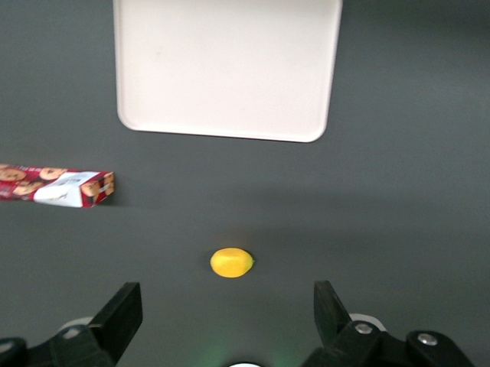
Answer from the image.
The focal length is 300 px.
Give the lemon's coordinates in the camera frame, in centimetres, with axes x right, y down, z forward. (-3.2, 14.9, 58.1)
